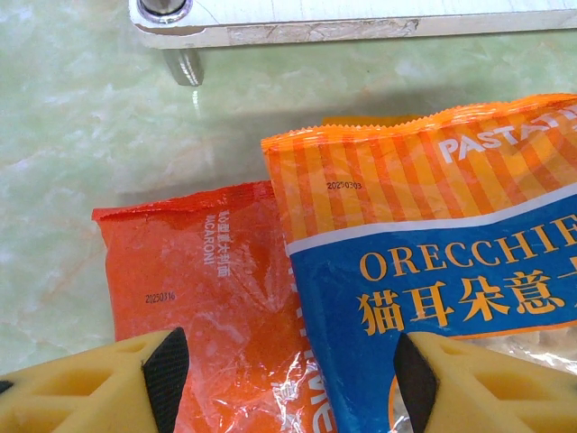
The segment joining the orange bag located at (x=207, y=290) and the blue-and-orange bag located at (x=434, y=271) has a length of 10.2 centimetres.
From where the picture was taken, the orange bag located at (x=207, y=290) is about 17.0 centimetres away.
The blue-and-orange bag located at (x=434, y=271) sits 13.6 centimetres from the camera.
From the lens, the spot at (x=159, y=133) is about 25.2 centimetres away.
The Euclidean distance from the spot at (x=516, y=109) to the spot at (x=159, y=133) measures 21.8 centimetres.
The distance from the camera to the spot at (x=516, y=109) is 16.8 centimetres.
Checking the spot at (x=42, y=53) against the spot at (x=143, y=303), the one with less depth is the spot at (x=143, y=303).
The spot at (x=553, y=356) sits 13.1 centimetres from the camera.
